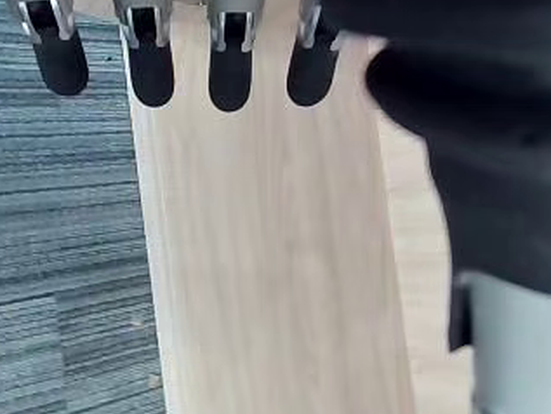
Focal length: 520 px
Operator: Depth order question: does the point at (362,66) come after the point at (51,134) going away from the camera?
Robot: yep
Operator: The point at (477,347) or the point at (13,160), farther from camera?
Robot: The farther one is the point at (13,160).
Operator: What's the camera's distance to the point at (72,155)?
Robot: It's 23.7 inches away.
